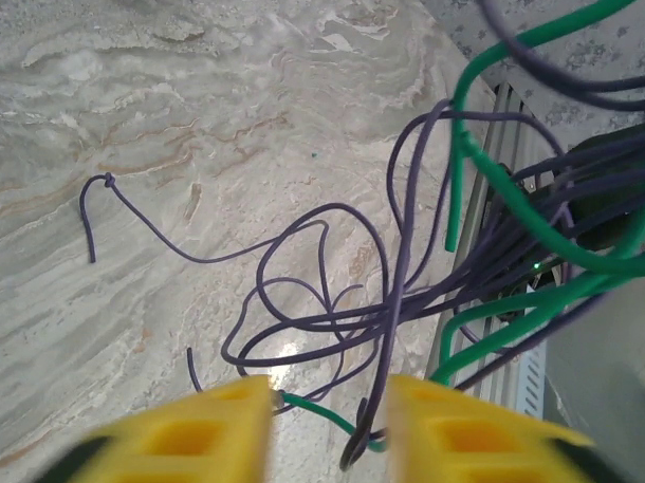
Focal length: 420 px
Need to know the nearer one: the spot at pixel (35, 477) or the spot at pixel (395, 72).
the spot at pixel (35, 477)
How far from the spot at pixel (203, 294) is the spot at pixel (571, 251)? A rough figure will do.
approx. 19 cm
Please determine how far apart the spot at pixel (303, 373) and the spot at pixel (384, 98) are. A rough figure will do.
approx. 27 cm
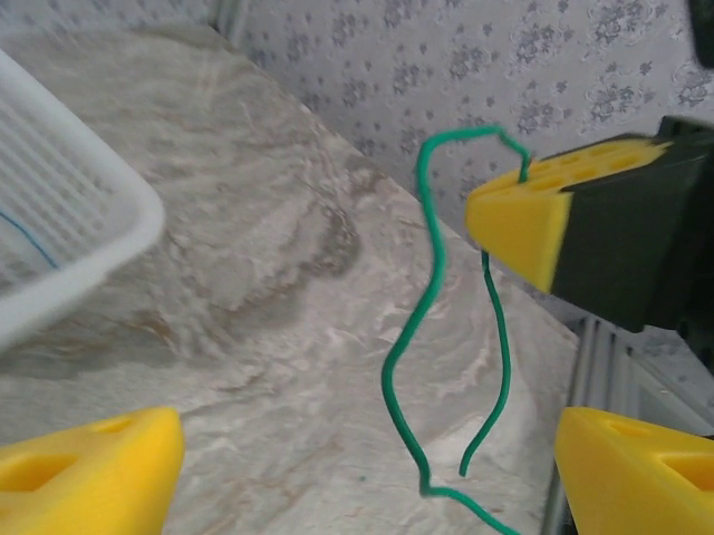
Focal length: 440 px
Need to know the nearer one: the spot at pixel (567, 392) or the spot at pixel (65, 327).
the spot at pixel (65, 327)
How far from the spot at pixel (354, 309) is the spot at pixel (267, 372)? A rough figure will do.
approx. 12 cm
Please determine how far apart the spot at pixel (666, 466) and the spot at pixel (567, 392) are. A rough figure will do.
approx. 49 cm
